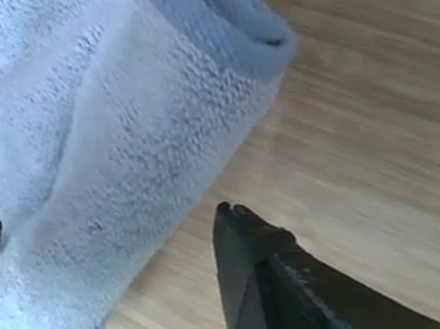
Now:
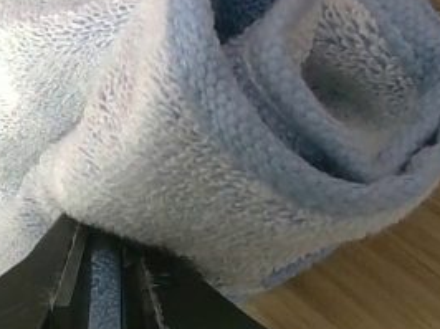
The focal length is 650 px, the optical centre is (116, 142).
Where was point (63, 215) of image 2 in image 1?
moved
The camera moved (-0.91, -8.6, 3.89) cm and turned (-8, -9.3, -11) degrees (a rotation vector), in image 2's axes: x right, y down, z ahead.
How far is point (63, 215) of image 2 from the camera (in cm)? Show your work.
Same point in image 1: it moved, so can't triangulate
Depth ≈ 13.6 cm
